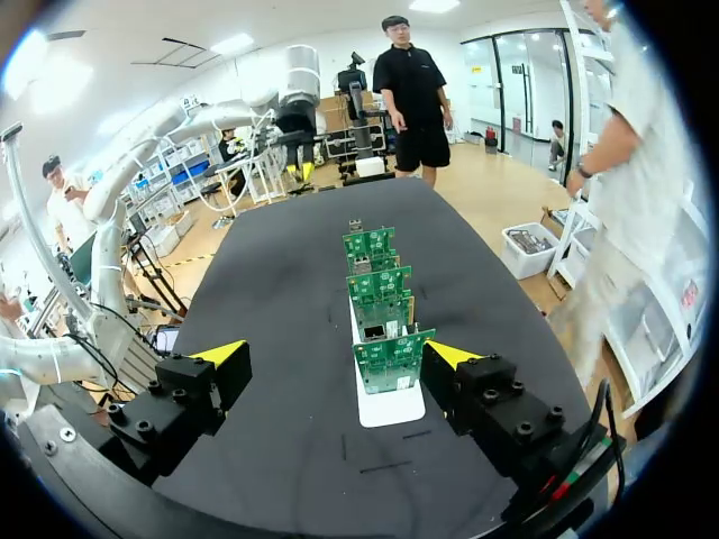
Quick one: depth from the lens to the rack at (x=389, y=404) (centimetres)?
24.6
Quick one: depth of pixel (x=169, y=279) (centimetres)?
194.1
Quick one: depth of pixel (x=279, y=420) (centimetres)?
25.3
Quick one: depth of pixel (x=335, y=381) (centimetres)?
29.1
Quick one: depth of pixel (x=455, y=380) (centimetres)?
7.3
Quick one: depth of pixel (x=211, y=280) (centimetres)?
53.2
